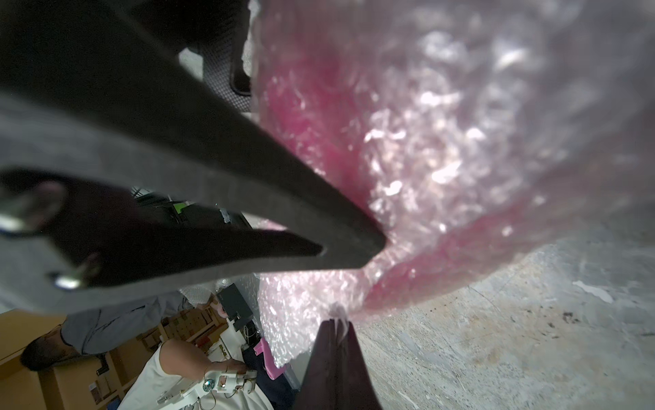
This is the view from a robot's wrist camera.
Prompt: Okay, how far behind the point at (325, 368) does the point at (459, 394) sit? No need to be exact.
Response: About 10 centimeters

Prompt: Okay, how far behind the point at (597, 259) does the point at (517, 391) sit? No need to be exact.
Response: About 5 centimeters

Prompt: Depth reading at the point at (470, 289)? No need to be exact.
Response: About 13 centimeters

